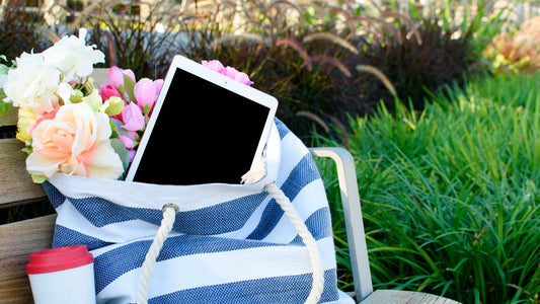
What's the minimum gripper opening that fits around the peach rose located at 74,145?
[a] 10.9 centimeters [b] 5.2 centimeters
a

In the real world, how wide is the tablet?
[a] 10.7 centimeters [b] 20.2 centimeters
b

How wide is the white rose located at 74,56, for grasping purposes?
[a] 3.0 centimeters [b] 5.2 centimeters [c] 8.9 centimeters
c

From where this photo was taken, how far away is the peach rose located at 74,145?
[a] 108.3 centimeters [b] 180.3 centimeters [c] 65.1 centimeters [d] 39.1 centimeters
a

